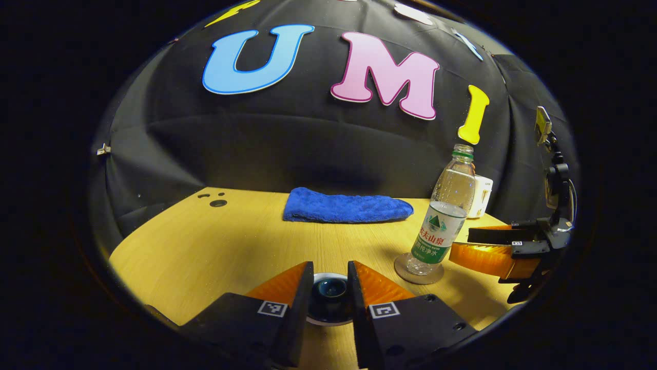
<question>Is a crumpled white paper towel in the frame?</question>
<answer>no</answer>
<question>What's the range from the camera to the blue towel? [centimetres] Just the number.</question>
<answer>46.1</answer>
